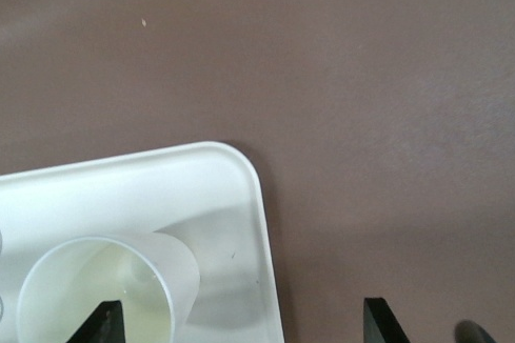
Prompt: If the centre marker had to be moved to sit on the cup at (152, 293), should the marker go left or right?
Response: left

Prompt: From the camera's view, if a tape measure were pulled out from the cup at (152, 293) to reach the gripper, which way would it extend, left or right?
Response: right

